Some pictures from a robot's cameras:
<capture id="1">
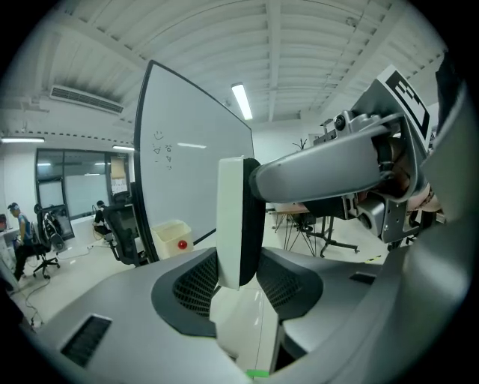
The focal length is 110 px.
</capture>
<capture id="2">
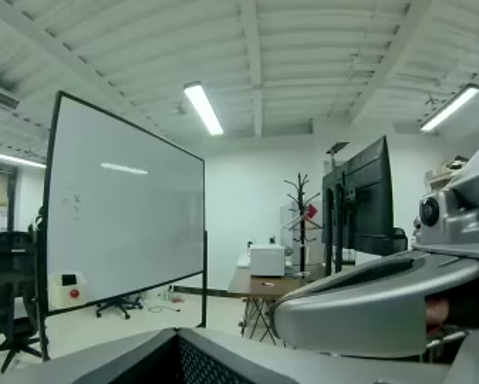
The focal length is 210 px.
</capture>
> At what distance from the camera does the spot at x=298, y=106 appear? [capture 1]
approx. 2.50 metres
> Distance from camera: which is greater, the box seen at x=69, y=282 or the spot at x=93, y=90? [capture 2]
the spot at x=93, y=90
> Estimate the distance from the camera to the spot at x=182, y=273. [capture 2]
approx. 1.30 metres
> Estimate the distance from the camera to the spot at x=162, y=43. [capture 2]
approx. 1.83 metres
